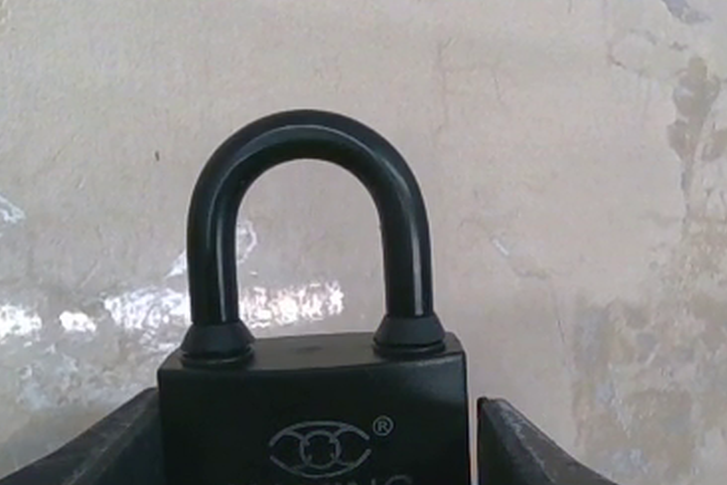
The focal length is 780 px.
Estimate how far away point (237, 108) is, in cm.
26.9
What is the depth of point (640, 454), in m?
0.340
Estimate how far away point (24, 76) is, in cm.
23.6
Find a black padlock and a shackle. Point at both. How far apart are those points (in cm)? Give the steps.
Black padlock: at (320, 468), depth ≈ 12.6 cm
Shackle: at (306, 134), depth ≈ 12.9 cm
Gap in the image plane ≈ 5.5 cm
Depth gap = 12.9 - 12.6 = 0.3 cm
Total distance = √(gap in the image plane² + depth gap²) = √(5.5² + 0.3²) = 5.5 cm
